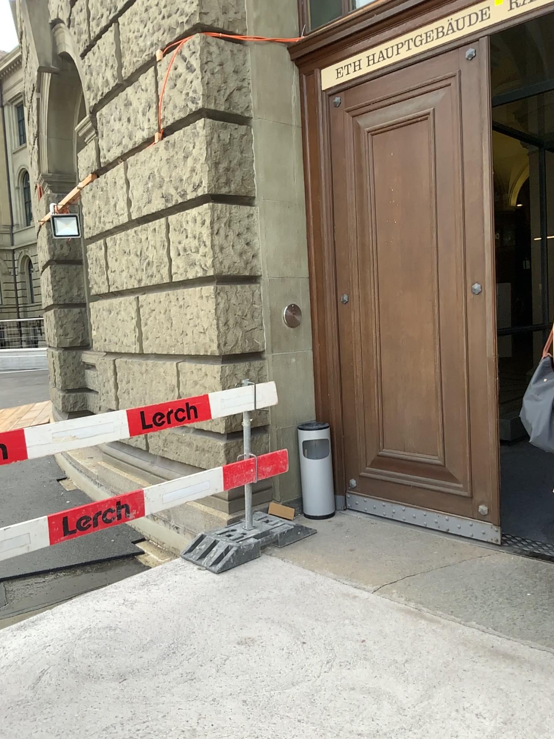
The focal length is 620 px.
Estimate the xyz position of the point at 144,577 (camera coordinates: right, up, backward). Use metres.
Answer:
(-0.74, -1.16, -3.39)

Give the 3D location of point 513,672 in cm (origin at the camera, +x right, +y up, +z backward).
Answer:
(90, -117, -236)

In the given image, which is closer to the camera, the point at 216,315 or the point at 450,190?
the point at 450,190

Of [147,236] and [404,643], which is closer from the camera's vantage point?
[404,643]

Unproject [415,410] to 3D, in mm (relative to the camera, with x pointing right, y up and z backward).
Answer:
(856, -265, -3840)

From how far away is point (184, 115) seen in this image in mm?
3988

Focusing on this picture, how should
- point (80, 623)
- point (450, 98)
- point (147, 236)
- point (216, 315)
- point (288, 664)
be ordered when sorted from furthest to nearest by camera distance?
point (147, 236), point (216, 315), point (450, 98), point (80, 623), point (288, 664)

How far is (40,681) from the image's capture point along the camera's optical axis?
253 centimetres

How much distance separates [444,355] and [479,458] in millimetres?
632

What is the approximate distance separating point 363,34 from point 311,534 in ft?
10.1

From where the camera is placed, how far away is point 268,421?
423 centimetres

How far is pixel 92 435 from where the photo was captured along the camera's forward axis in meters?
3.10

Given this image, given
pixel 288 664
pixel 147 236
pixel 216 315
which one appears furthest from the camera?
pixel 147 236

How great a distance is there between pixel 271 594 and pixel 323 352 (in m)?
1.74

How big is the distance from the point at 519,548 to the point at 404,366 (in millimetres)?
1242

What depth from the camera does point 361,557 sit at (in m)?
3.48

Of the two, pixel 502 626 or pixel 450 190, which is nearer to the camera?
pixel 502 626

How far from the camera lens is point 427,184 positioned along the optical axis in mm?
3627

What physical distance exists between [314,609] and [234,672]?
57cm

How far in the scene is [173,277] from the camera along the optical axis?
428 cm

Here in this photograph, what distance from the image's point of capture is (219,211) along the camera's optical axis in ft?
12.9

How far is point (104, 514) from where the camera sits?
10.4 ft

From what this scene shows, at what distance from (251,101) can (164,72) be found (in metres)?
0.64
